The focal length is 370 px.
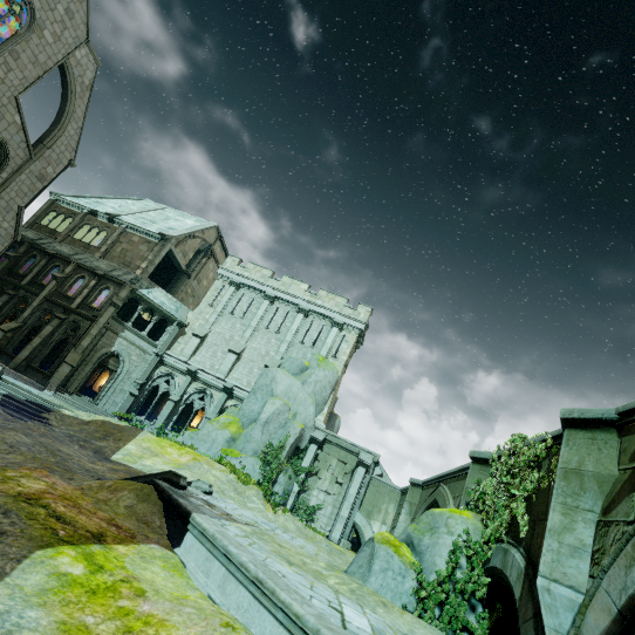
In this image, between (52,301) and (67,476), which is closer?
(67,476)

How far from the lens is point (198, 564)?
7.02 m

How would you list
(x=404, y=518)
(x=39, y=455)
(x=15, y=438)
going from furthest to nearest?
(x=404, y=518)
(x=15, y=438)
(x=39, y=455)

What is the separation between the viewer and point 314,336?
30.3 meters

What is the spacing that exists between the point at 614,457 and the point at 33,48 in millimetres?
32248

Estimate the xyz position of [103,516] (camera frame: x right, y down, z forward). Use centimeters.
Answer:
(-467, 432, 776)

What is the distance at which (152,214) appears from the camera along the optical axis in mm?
35956

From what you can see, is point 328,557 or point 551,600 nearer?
point 551,600

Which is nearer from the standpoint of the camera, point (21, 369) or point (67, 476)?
point (67, 476)

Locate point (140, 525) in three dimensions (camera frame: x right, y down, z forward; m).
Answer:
(-4.07, 4.74, 8.16)

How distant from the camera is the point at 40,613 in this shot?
410 centimetres

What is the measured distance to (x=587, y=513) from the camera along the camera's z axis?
6.31m

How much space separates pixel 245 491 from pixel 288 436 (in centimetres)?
523

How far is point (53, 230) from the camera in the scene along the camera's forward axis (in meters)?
32.6

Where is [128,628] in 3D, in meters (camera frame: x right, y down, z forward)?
(-2.41, 3.95, 4.47)

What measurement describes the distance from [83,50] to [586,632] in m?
34.9

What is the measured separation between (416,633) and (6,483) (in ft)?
29.5

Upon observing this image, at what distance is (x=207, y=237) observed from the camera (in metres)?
37.4

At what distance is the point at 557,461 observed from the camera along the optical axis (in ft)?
26.6

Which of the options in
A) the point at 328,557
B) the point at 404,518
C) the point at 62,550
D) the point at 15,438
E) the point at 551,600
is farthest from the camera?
the point at 404,518

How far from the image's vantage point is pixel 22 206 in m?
24.1

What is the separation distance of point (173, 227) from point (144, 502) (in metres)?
29.6

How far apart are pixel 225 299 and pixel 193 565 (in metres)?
26.2
